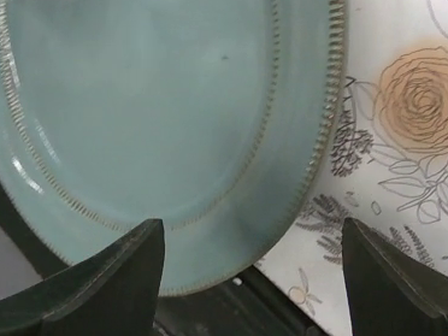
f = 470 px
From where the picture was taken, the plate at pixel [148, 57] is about 20.8 centimetres away.
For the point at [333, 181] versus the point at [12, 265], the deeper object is the point at [12, 265].
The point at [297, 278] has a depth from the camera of 21.4 centimetres.
